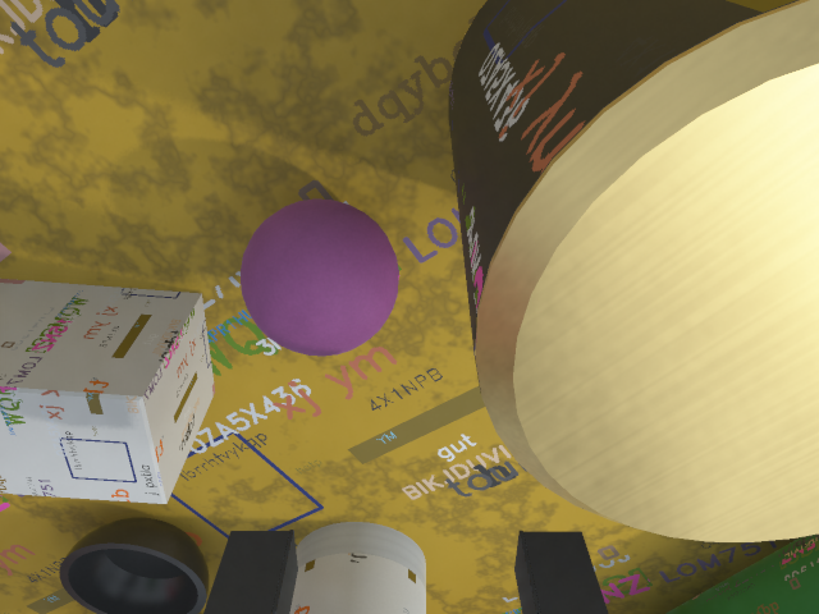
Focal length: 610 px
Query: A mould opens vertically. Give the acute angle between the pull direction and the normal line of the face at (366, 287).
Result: Approx. 48°.
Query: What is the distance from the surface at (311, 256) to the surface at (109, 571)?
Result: Approx. 21.5 cm.
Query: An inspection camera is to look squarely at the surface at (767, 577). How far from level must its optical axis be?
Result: Approx. 23°.
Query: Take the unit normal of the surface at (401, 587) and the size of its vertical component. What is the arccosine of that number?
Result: Approx. 90°.
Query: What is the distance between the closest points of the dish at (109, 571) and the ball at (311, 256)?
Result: Approx. 12.8 cm.
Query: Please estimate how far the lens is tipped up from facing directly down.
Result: Approx. 34°.
